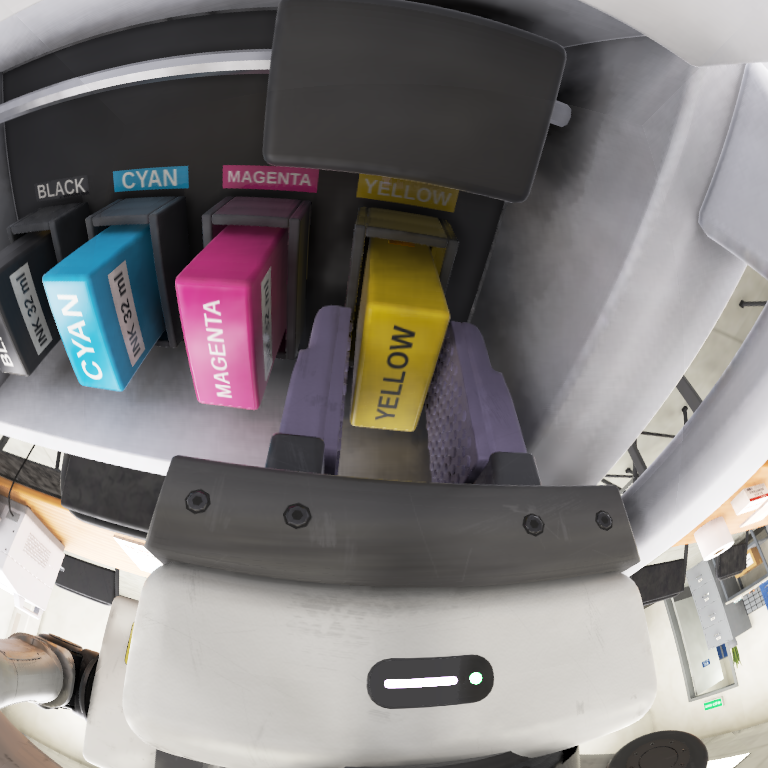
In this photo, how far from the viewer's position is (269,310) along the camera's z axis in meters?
0.124

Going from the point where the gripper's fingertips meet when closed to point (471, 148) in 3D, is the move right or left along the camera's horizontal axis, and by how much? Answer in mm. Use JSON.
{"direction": "right", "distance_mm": 18}

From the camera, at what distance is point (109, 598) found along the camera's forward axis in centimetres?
122.1

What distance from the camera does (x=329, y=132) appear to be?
0.248ft

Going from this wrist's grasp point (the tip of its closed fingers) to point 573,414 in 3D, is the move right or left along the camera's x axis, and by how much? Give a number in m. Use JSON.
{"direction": "right", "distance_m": 0.051}

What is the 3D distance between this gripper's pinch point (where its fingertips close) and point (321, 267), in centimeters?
6.0

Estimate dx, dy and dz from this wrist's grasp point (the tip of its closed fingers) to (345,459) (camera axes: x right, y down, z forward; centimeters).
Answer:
(-1.8, 3.9, 1.7)

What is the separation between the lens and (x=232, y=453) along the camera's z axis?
0.140 metres

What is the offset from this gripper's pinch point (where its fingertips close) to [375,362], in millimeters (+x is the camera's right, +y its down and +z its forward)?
(-5, 3, -17)

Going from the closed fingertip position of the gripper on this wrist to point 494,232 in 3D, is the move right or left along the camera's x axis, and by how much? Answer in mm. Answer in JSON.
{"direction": "right", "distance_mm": 44}

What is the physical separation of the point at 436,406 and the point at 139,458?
0.388ft

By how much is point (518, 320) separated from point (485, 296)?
0.039m

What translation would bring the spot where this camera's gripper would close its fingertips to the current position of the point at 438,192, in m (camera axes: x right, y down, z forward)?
(0.019, -0.067, 0.007)

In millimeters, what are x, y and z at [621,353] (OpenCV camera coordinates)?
(60, -8, 84)

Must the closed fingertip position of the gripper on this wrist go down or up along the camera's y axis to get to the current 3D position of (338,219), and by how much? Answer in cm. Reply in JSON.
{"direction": "up", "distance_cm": 5.8}

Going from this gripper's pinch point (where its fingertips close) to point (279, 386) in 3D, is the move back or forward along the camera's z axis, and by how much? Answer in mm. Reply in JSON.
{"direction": "forward", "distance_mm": 41}

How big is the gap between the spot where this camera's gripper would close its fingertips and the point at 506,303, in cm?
4.9

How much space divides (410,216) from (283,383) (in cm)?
9.3

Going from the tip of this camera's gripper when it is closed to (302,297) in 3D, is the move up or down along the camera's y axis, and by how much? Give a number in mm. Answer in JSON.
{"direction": "up", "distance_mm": 28}

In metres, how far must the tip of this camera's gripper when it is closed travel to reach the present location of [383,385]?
0.015
